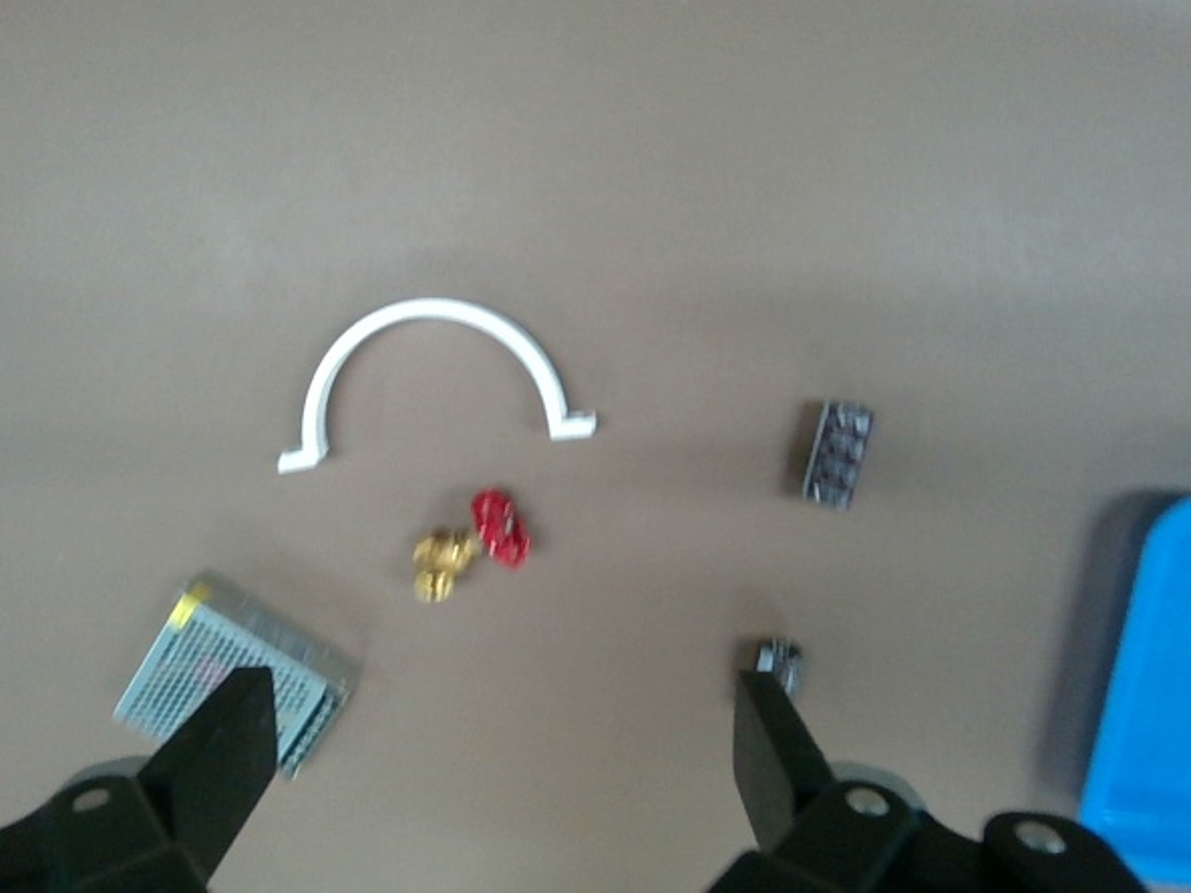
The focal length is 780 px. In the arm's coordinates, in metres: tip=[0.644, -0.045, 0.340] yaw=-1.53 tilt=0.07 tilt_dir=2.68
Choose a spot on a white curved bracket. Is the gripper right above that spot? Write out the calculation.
White curved bracket: at (568, 425)
Where the gripper would land: (555, 437)
Gap right in the picture ≈ 0.009 m
Gap up in the picture ≈ 0.012 m
Picture right, in the arm's axes = (cos(yaw), sin(yaw)) = (cos(-1.53), sin(-1.53)) = (0.041, -0.999)
Picture up, in the arm's axes = (-sin(yaw), cos(yaw)) = (0.999, 0.041)
Move = gap right · picture right + gap up · picture up = 0.009 · (0.041, -0.999) + 0.012 · (0.999, 0.041) = (0.012, -0.008) m
Target = tip + move = (0.644, -0.045) + (0.012, -0.008) = (0.656, -0.053) m
Length of the move = √(0.012² + (-0.008)²) = 0.014 m
Lined up (within 0.02 m)? 0.014 < 0.02, so yes
